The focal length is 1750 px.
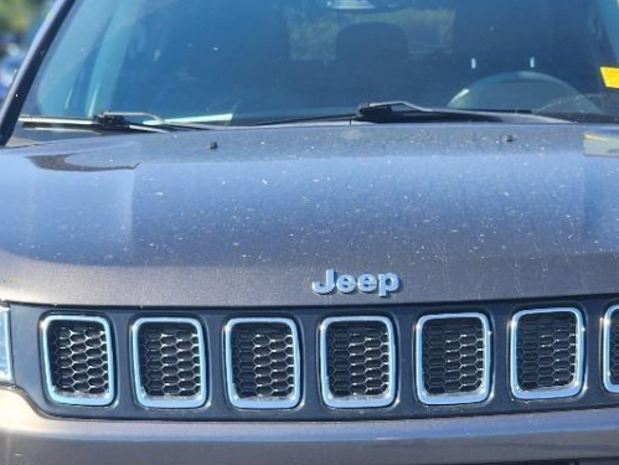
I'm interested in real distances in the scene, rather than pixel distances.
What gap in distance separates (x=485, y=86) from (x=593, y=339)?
4.69 ft

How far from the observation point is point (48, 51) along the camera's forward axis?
451 cm

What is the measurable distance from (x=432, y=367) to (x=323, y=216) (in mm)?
395

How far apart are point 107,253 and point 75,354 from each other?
0.65ft

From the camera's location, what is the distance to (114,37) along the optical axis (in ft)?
14.9

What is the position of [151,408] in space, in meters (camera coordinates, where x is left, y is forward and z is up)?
(0.26, 2.92, -0.29)

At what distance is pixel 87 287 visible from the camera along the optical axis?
300 centimetres

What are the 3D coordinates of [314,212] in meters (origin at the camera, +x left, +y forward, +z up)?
(-0.01, 3.19, 0.04)

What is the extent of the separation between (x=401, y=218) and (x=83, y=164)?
2.79 ft

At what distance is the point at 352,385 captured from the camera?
292cm

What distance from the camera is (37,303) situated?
9.89 feet

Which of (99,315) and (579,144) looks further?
(579,144)

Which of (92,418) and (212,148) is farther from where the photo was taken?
(212,148)

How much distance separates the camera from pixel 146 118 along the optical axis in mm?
4151

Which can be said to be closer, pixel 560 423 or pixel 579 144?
pixel 560 423

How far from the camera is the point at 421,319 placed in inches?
116

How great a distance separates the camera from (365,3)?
177 inches

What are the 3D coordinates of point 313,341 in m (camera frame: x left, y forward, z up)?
(-0.01, 2.93, -0.18)

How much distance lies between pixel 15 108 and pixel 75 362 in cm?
145

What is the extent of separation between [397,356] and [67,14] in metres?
2.05

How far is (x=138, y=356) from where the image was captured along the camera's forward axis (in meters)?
2.95
